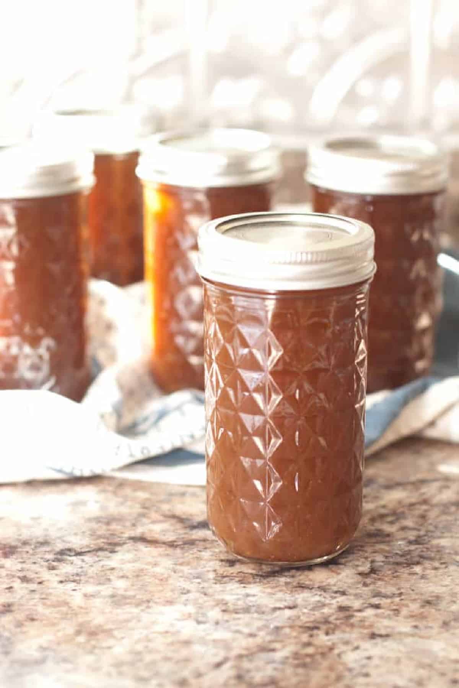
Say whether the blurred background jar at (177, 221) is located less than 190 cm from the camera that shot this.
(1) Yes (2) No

1

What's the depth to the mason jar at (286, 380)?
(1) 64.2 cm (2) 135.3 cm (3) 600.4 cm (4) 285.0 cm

1

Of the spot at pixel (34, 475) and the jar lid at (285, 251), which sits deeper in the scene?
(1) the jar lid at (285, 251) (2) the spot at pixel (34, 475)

2

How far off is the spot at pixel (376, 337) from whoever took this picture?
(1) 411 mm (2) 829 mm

2

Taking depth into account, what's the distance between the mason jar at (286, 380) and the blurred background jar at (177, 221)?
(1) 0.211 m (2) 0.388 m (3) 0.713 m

1

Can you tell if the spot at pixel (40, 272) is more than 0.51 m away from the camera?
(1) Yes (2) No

1

